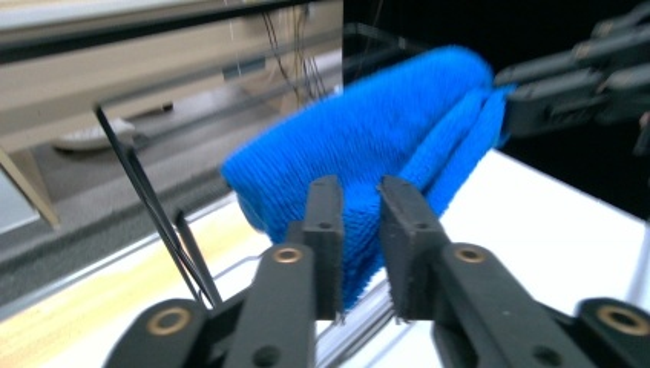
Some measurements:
Operator: Along the viewing direction, how far away is the cloth located at (x=384, y=115)?
Robot: It's about 15.4 centimetres away.
Operator: whats closer to the camera the surface at (x=265, y=292) or the surface at (x=57, y=151)
Robot: The nearer one is the surface at (x=265, y=292).
Operator: What's the camera's distance to the surface at (x=624, y=220)?
Robot: Roughly 47.4 centimetres.
Operator: what's the real distance the surface at (x=275, y=336) to the cloth located at (x=384, y=115)
Robot: It's about 12.2 centimetres.
Operator: Measure how far the surface at (x=57, y=151) and the surface at (x=624, y=220) are from each other.
Robot: Just about 207.1 centimetres.
Operator: Which one is farther, camera-wise: the surface at (x=189, y=114) or the surface at (x=275, y=336)?
Robot: The surface at (x=189, y=114).
Operator: Guess how far the surface at (x=364, y=118) is from the lens.
Robot: I'd estimate 15.1 centimetres.
